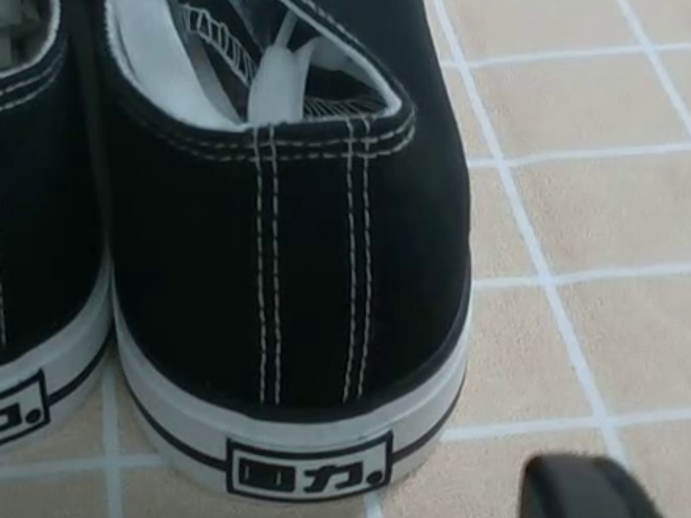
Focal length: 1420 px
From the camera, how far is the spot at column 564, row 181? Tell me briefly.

34.4 cm.

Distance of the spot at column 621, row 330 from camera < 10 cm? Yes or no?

No

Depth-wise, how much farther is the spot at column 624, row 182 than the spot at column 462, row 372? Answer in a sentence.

That's about 5.5 cm.

